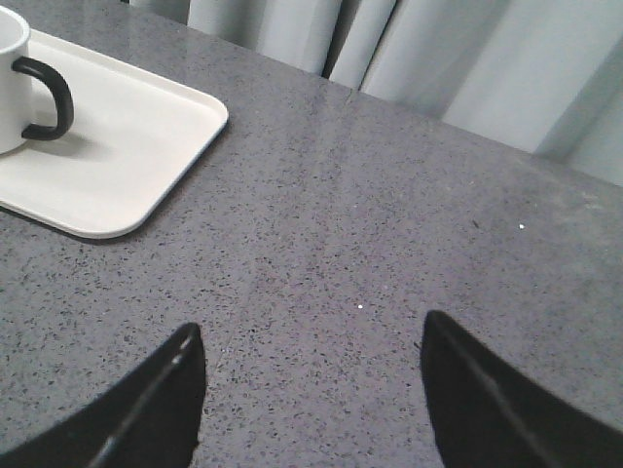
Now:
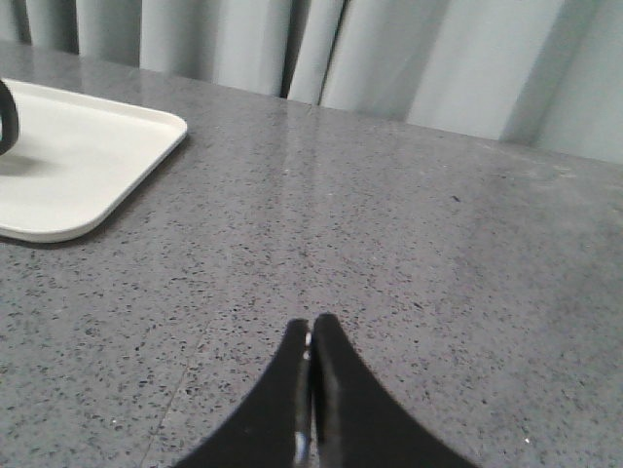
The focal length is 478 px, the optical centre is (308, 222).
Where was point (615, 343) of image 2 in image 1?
[588, 406]
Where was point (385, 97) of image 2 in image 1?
[428, 91]
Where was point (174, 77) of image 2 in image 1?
[220, 42]
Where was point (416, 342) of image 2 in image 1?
[408, 386]
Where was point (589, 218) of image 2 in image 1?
[600, 262]
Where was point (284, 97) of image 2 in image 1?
[326, 76]
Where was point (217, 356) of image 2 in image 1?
[233, 378]
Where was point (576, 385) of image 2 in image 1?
hidden
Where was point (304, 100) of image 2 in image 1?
[345, 83]
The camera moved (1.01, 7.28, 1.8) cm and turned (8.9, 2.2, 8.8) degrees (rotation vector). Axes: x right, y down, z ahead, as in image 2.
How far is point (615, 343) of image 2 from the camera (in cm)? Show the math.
In image 1: (588, 406)
Lens distortion: small
Corrected for the turn = (588, 406) rotated by (-8.9, -2.2, -8.8) degrees = (613, 444)
Disparity in y = 444 - 343 = 101 px
Pixels from centre = 444 - 222 = 222 px
Depth = (focal length · move down - pixels from centre · move ahead) / disparity = (478 · 7.28 - 222 · 1.8) / 101 = (3479.84 - 399.6) / 101 = 3080.24 / 101 = 30.5 cm
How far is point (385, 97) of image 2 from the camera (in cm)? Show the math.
In image 1: (428, 91)
Lens distortion: small
Corrected for the turn = (428, 91) rotated by (-8.9, -2.2, -8.8) degrees = (390, 154)
Disparity in y = 154 - 97 = 57 px
Pixels from centre = 154 - 222 = -68 px
Depth = (focal length · move down - pixels from centre · move ahead) / disparity = (478 · 7.28 - (-68) · 1.8) / 57 = (3479.84 - (-122.4)) / 57 = 3602.24 / 57 = 63.2 cm
